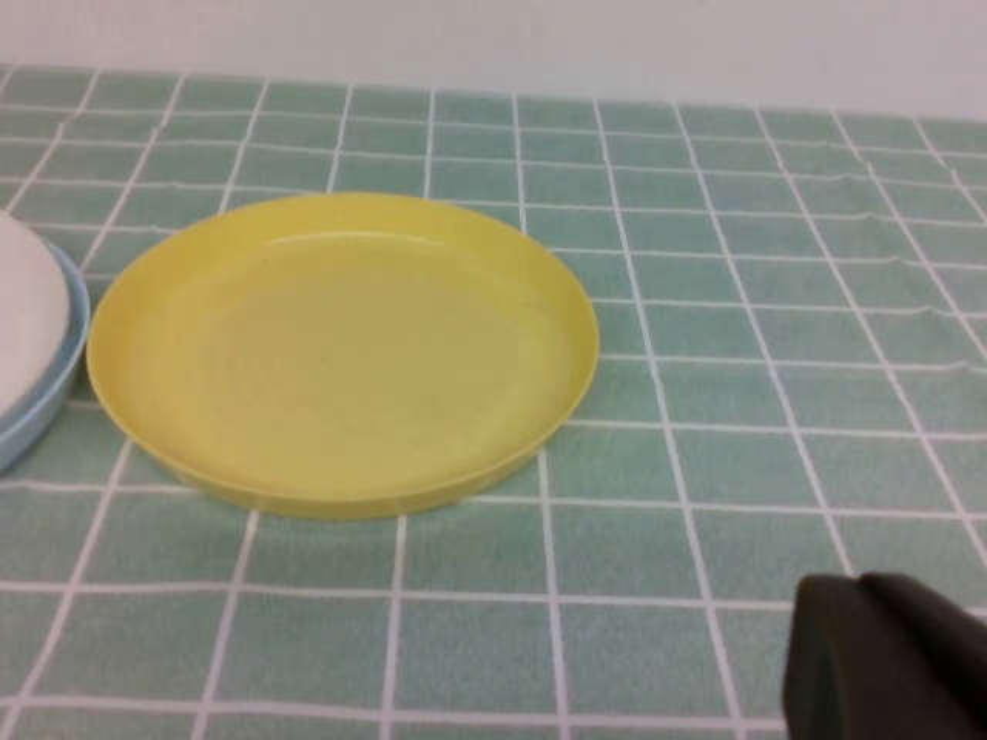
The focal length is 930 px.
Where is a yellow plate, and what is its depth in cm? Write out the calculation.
Pixel: (341, 347)
Edge pixels: (88, 356), (597, 356)
Apparent span = 597 - 88 = 509 px
True span ≈ 19.3 cm
Distance = focal length * true span / apparent span = 930 * 19.3 / 509 = 35.3 cm
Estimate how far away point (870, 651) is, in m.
0.092
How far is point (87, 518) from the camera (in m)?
0.314
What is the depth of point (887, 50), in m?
0.557
